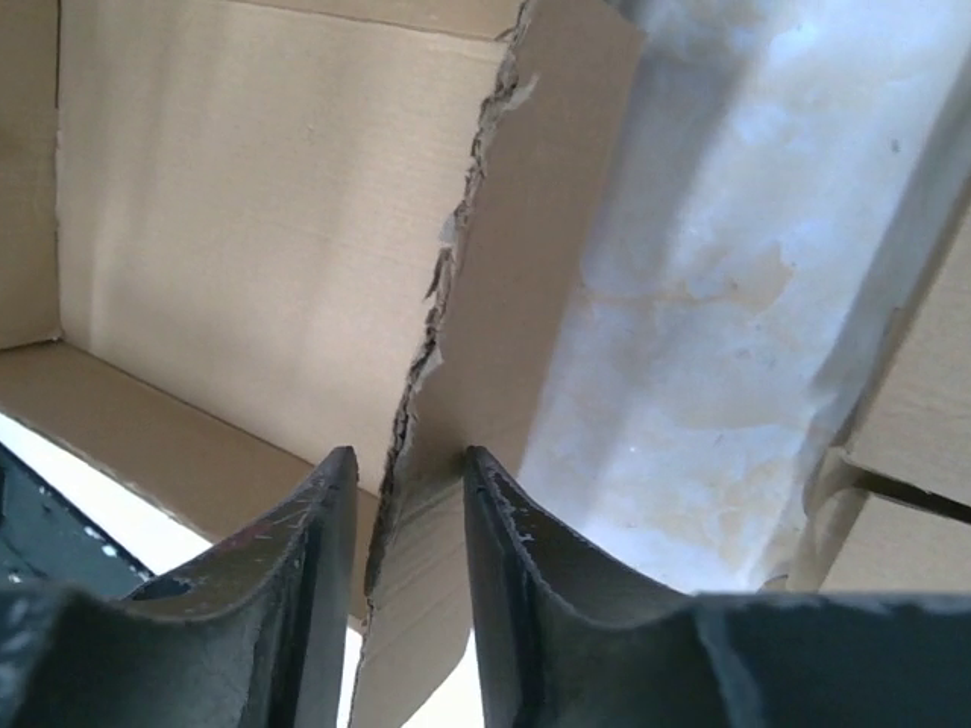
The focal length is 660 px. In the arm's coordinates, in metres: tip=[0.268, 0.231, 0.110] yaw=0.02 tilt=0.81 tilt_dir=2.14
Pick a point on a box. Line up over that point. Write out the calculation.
Box: at (255, 246)
Where the gripper would land: (410, 458)
Gap right in the image ≈ -0.123 m
Gap up in the image ≈ 0.044 m
Image right, in the arm's axes = (cos(yaw), sin(yaw)) = (cos(0.02), sin(0.02)) = (1.000, 0.020)
Image up, in the arm's axes = (-sin(yaw), cos(yaw)) = (-0.020, 1.000)
Move = gap right · image right + gap up · image up = -0.123 · (1.000, 0.020) + 0.044 · (-0.020, 1.000) = (-0.124, 0.042) m
Goal = tip + move = (0.268, 0.231) + (-0.124, 0.042) = (0.144, 0.273) m
Length of the move = √((-0.124)² + 0.042²) = 0.131 m
Already lined up (within 0.02 m)? 0.131 ≥ 0.02, so no
